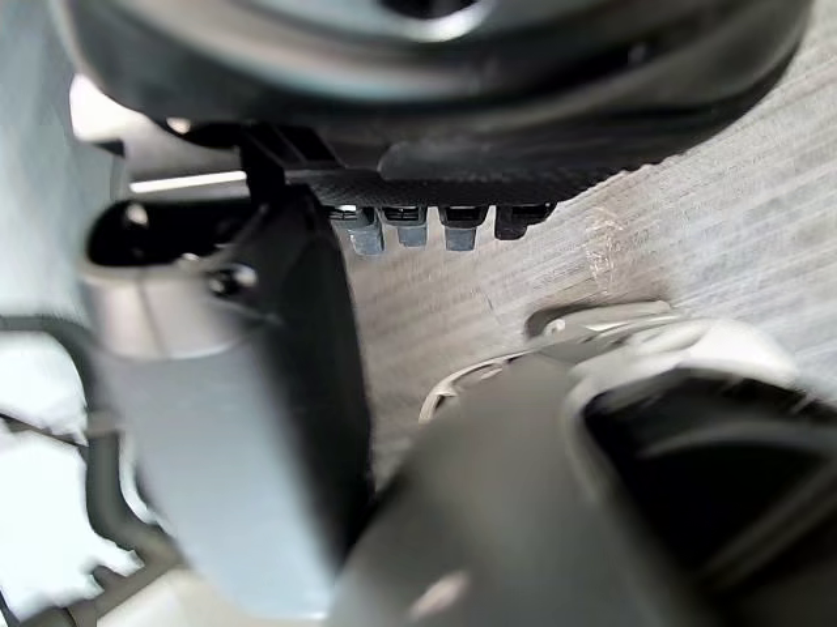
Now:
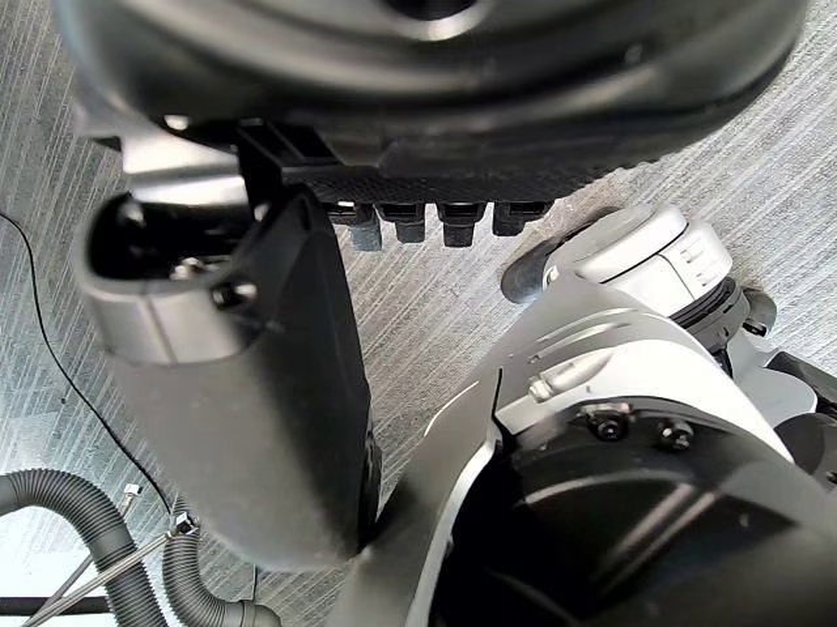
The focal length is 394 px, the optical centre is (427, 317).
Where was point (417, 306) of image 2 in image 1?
[452, 304]
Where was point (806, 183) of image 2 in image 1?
out of view
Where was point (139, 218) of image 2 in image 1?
on the gripper
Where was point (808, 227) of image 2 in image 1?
out of view
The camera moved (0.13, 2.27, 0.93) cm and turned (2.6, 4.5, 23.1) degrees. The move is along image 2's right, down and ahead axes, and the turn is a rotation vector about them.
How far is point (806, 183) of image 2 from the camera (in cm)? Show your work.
In image 1: out of view, so can't triangulate
Estimated depth ≈ 49.5 cm
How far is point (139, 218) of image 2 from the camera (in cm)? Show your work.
In image 1: it moves with the camera, so can't triangulate
Estimated depth ≈ 5.1 cm
